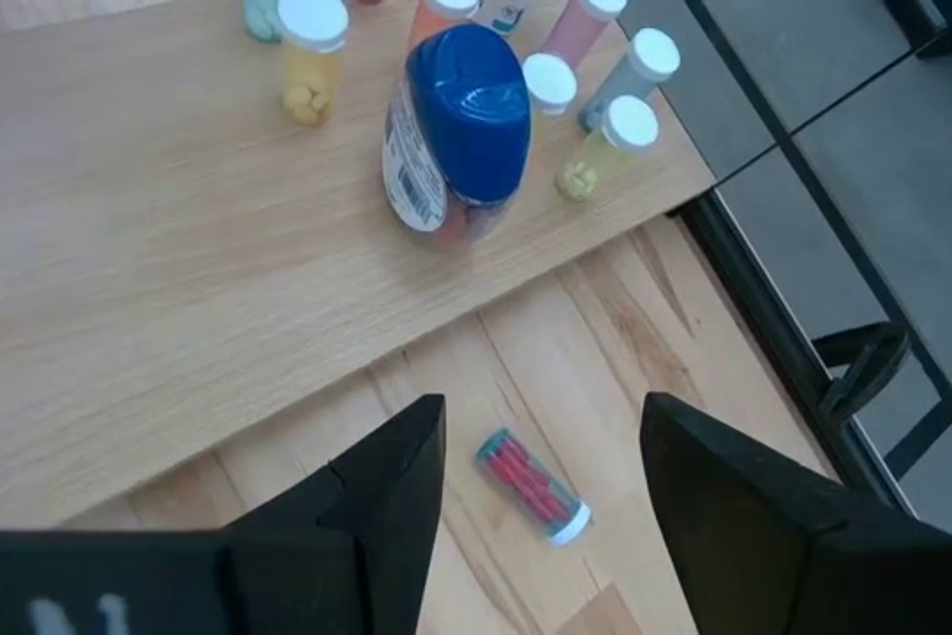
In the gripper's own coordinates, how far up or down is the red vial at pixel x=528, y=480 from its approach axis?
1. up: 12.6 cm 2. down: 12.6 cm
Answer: 2
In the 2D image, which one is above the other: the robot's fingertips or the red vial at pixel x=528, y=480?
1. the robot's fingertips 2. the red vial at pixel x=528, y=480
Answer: 1
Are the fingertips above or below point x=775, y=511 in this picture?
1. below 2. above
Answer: 2
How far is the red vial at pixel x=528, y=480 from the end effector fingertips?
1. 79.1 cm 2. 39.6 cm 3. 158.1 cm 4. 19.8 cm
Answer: 4
